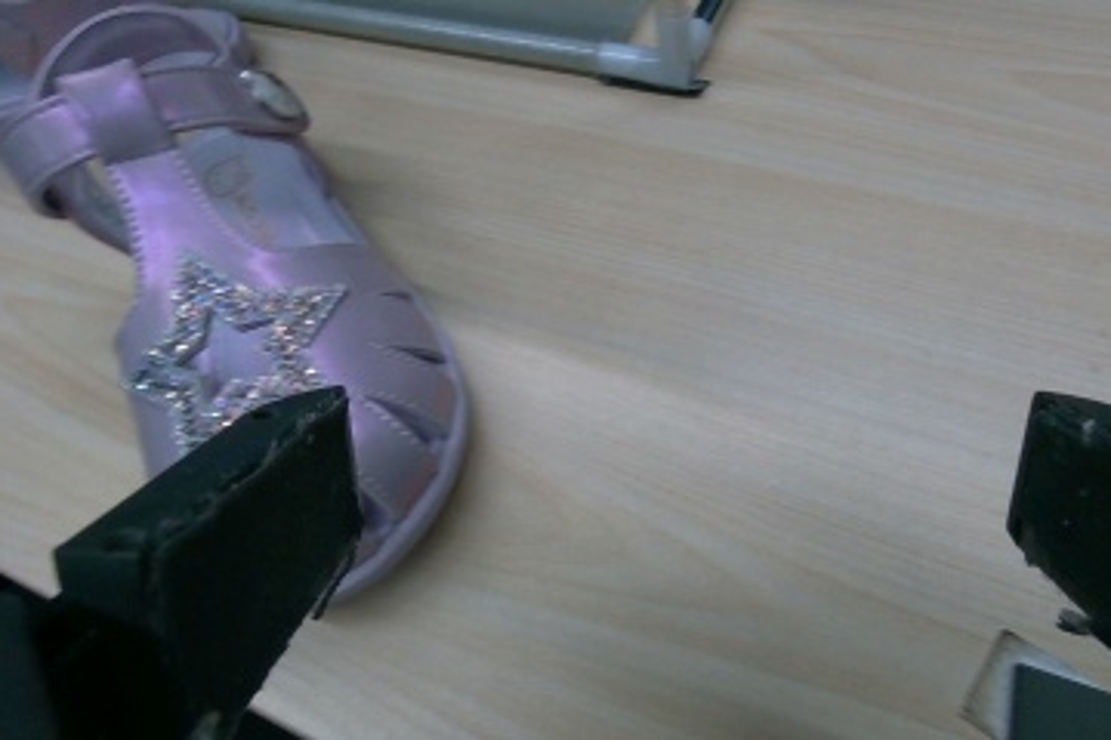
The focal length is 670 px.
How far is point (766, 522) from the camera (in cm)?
15.5
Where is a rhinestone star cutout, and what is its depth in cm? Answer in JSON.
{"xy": [288, 312], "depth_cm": 14.6}
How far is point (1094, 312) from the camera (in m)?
0.174
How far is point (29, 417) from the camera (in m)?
0.193
